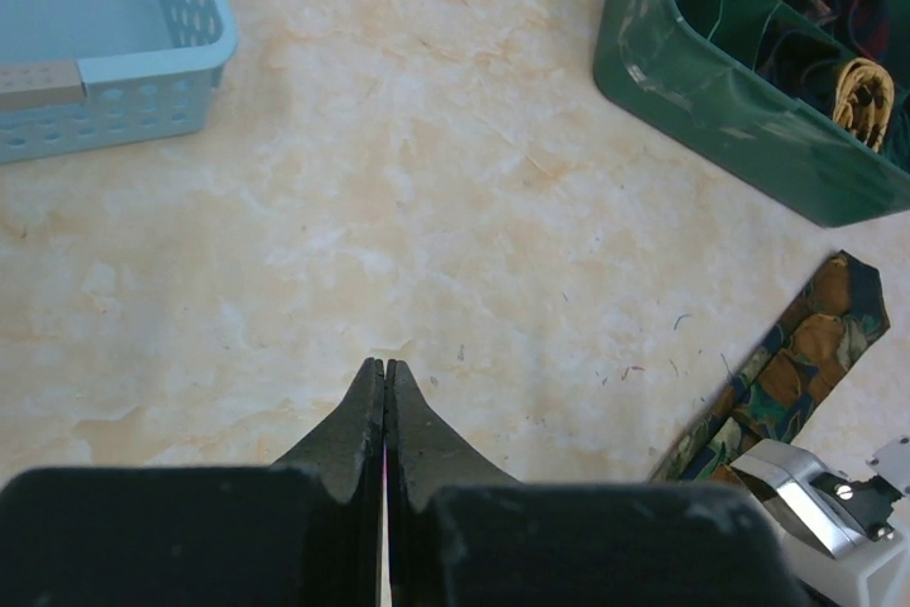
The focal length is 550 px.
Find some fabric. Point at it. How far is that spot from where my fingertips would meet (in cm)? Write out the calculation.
Where the fingertips would meet: at (385, 374), depth ≈ 14.9 cm
Fabric: at (832, 323), depth ≈ 45.7 cm
Forward = object depth - fingertip depth = 45.7 - 14.9 = 30.8 cm
Right of the fingertips ≈ 37.9 cm
Down from the fingertips ≈ -0.3 cm
Total distance = √(forward² + right² + down²) = √(30.8² + 37.9² + (-0.3)²) = 48.8 cm
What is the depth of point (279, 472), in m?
0.034
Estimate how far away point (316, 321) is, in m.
0.302
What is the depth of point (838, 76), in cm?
41.7
